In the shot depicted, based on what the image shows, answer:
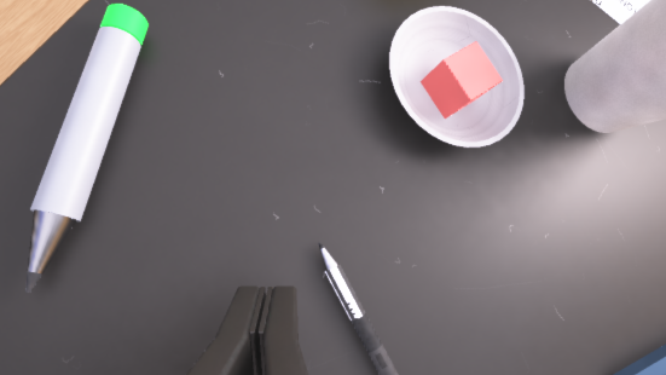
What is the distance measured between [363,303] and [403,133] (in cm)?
9.7

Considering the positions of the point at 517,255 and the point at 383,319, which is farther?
the point at 517,255

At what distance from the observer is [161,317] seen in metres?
0.191

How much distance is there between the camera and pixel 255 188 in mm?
216

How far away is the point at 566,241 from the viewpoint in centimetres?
26.4

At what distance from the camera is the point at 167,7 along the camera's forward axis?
8.85 inches

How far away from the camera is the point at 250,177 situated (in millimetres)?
217

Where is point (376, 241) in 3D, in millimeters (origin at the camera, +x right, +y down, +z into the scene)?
(23, 28, 228)

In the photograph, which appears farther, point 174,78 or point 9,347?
point 174,78

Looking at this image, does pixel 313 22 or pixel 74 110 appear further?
pixel 313 22

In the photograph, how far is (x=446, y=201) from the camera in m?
0.246

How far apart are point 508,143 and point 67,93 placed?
24.0cm

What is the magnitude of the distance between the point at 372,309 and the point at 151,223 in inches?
4.51

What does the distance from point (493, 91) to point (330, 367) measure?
0.605 feet

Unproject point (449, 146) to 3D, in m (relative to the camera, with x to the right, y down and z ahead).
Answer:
(0.068, -0.023, 0.255)

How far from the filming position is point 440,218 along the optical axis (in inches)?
9.55

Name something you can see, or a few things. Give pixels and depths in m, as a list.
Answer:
- pen (366, 334): 0.207 m
- cup (650, 62): 0.231 m
- cube (461, 79): 0.231 m
- bowl (438, 42): 0.265 m
- marker (84, 136): 0.182 m

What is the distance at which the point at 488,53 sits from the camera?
10.55 inches
